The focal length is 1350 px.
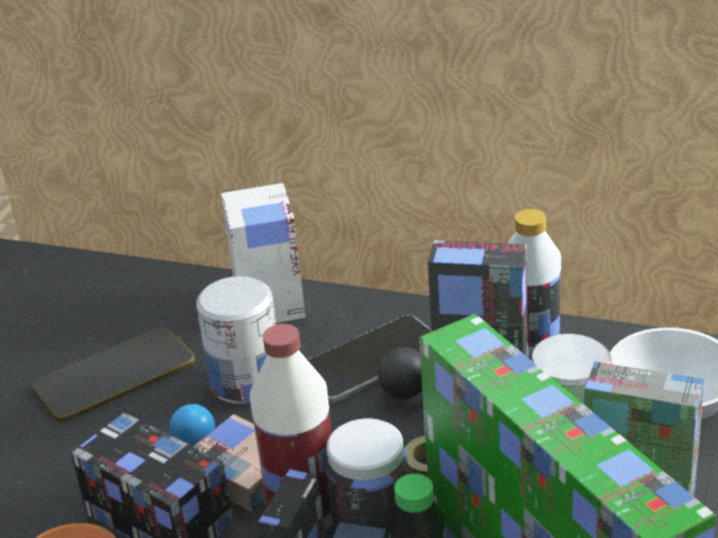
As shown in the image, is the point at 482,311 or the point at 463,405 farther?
the point at 482,311

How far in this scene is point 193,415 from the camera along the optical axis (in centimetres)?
127.9

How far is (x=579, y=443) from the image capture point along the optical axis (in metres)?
0.956

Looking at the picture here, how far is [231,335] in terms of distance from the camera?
1300mm

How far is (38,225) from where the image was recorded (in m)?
1.989

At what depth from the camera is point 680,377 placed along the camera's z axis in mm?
1085

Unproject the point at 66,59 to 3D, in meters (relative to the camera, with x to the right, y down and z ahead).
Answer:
(-0.390, -0.280, 1.803)

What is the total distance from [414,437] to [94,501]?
30.4 cm

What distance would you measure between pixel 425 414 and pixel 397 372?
0.195 meters

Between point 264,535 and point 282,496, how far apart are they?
0.114ft

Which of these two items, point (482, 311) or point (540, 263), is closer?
point (482, 311)

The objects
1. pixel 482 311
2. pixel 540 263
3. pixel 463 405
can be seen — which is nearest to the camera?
pixel 463 405

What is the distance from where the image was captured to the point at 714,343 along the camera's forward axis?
1.312 meters

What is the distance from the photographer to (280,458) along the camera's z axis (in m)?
1.143

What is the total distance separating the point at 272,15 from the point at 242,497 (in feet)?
2.232

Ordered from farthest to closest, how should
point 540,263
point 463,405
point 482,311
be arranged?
1. point 540,263
2. point 482,311
3. point 463,405

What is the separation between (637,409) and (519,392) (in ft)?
0.403

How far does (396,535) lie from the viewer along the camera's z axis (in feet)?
3.523

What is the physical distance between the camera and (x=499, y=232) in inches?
68.01

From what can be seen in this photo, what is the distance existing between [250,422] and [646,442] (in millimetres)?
414

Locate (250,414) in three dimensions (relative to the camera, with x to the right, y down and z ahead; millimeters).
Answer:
(-107, 144, 1338)

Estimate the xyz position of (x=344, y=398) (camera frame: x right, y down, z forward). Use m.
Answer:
(-0.014, 0.129, 1.348)
